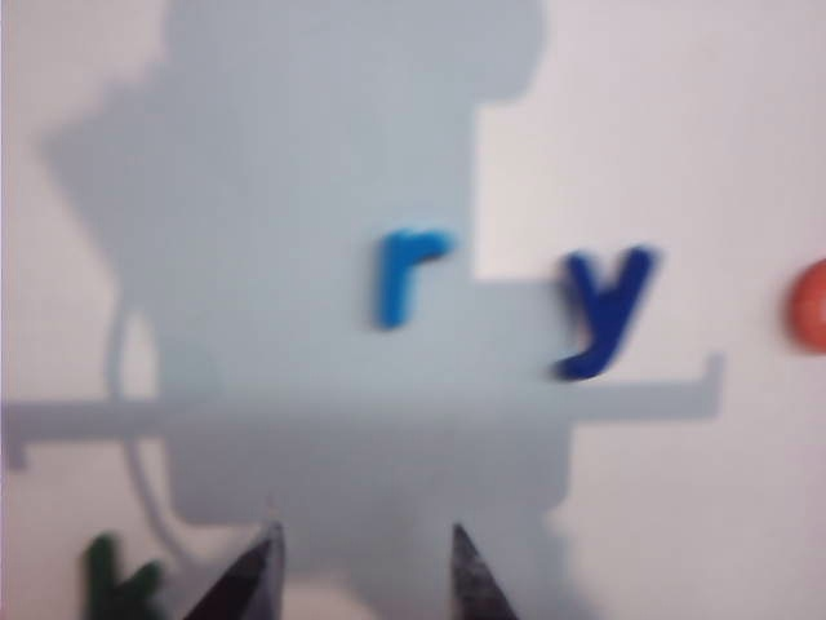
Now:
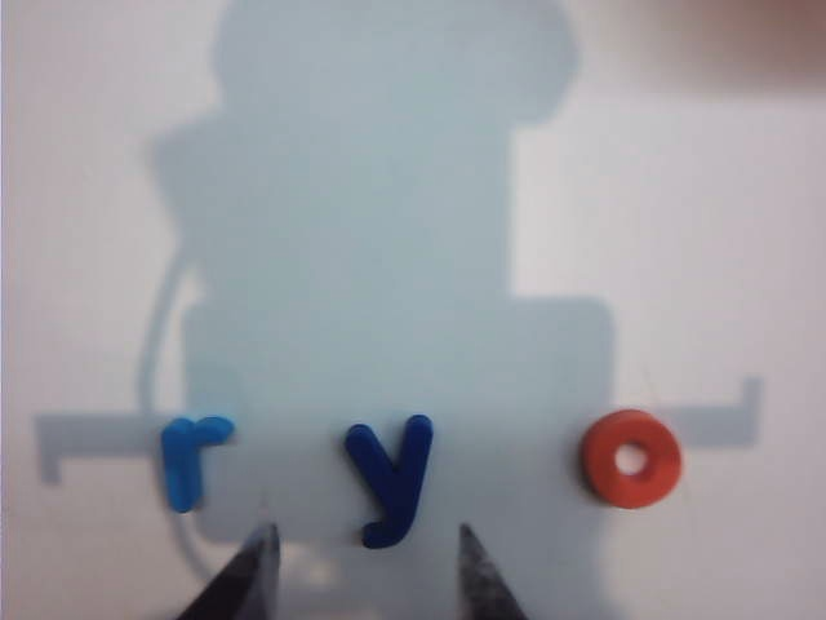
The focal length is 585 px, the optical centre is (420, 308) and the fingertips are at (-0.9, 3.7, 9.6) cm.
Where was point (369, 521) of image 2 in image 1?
[564, 357]
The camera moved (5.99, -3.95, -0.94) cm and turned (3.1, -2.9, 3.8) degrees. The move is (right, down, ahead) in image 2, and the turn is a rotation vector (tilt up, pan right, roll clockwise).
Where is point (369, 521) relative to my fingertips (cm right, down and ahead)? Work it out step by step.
Match in image 1: (564, 357)
Lens distortion: small
Corrected for the turn = (564, 357) rotated by (-3.1, 2.9, -3.8) degrees = (601, 379)
Disparity in x = 601 - 369 = 232 px
Pixels from centre = 601 - 420 = 181 px
Depth = (focal length × move right - pixels from centre × move ahead) / disparity = (585 × 5.99 - 181 × (-0.94)) / 232 = (3504.15 - (-170.14)) / 232 = 3674.29 / 232 = 15.8 cm
Right of the camera = (x - centre x) × depth / focal length = (369 - 420) × 15.8 / 585 = -1.4 cm
Down from the camera = (y - centre y) × depth / focal length = (521 - 308) × 15.8 / 585 = 5.8 cm
Offset = (right, down, depth) - fingertips = (-1.4, 5.8, 15.8) - (-0.9, 3.7, 9.6) = (-0.5, 2.1, 6.2) cm
Would the fingertips close on that exact spot? no
